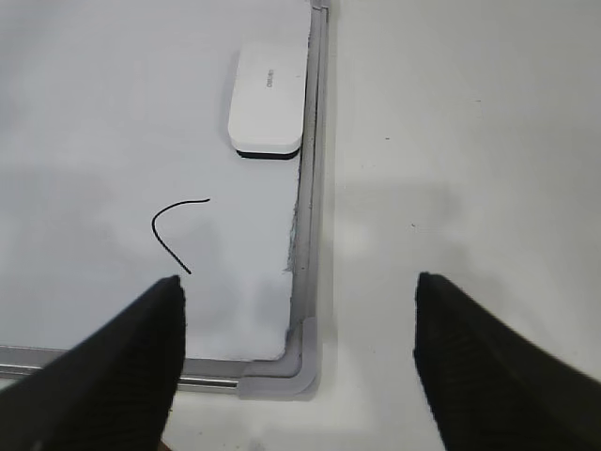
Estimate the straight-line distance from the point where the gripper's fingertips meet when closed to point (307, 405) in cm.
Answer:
19.8

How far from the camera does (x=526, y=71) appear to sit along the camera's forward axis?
0.491 m

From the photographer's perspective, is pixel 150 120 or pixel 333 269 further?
pixel 150 120

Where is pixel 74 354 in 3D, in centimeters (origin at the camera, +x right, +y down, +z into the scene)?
(-4.1, 2.6, 8.3)

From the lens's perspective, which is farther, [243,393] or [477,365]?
[243,393]

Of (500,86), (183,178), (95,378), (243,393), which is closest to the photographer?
(95,378)

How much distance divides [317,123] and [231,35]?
152 mm

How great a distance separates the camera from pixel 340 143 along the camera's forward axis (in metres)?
0.418

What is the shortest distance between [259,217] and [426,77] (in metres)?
0.246

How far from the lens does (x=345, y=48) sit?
49.9 cm

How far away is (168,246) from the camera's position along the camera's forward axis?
0.341 metres

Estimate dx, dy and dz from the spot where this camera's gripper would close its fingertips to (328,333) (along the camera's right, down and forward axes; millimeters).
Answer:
(19, 61, 198)

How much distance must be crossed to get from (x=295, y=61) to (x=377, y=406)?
0.292 meters

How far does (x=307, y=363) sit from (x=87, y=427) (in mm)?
234

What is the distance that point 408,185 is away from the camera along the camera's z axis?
0.394 meters

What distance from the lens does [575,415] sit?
0.062 m

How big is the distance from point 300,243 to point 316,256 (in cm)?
1.6

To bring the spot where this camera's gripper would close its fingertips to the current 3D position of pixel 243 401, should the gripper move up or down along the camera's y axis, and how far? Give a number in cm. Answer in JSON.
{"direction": "down", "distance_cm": 9.6}

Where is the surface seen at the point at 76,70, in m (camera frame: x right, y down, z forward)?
(-0.217, -0.132, 0.446)

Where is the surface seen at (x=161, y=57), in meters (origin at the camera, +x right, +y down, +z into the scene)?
(-0.140, -0.150, 0.462)

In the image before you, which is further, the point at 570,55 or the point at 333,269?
the point at 570,55

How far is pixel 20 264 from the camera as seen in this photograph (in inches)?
12.87

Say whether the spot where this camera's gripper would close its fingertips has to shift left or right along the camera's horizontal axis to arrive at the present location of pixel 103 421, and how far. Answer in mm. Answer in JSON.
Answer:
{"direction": "left", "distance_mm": 31}

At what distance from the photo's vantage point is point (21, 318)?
305 mm

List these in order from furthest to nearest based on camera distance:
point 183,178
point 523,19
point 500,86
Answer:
point 523,19
point 500,86
point 183,178

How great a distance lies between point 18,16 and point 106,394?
54.6 cm

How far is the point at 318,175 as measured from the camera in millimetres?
391
